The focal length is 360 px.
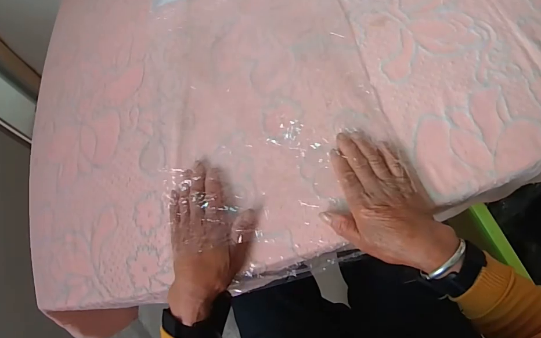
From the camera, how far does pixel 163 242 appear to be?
436 mm

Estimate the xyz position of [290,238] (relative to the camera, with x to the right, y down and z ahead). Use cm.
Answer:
(2.1, 7.9, 40.0)

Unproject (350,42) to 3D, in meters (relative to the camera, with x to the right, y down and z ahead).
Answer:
(0.108, -0.174, 0.461)

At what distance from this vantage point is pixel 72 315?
1.549 feet

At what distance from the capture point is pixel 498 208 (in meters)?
0.60

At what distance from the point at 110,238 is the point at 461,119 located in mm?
489

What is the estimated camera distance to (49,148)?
1.777 ft

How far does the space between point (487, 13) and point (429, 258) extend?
37.5 cm

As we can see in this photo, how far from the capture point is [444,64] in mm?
416

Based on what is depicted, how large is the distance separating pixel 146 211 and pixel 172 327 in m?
0.16

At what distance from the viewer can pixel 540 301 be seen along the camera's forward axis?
27.6cm

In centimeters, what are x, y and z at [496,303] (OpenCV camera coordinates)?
(22.1, 14.9, 29.4)

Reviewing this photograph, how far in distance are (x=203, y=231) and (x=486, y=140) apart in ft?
1.15

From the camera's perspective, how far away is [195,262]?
1.235ft

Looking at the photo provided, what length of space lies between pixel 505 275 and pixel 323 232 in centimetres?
20.7

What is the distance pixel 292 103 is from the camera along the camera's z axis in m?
0.45

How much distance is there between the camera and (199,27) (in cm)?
50.9
